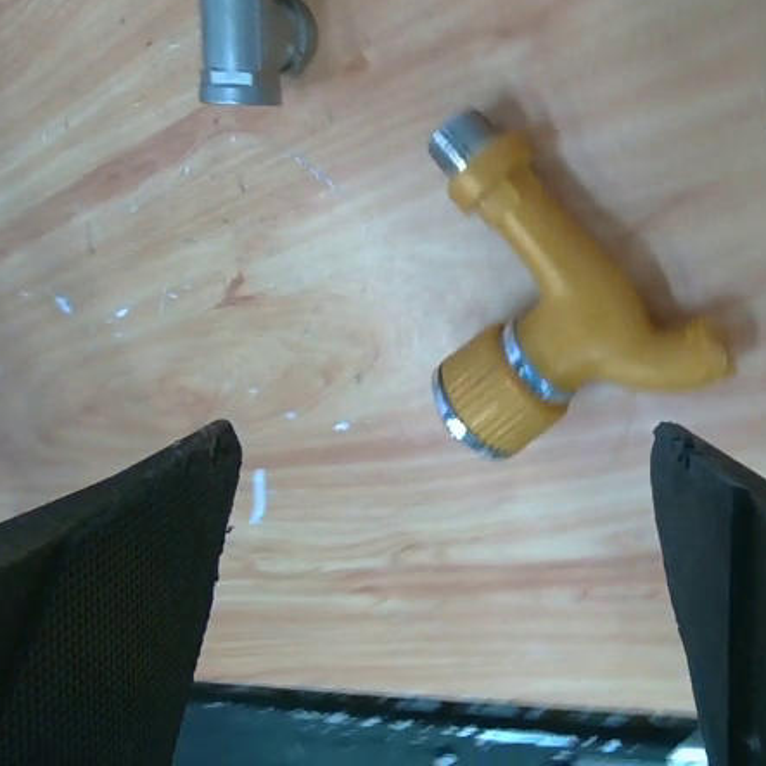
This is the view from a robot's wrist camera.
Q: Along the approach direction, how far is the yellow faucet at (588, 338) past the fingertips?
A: 62 mm
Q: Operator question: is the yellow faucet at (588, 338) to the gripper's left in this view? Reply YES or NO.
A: NO
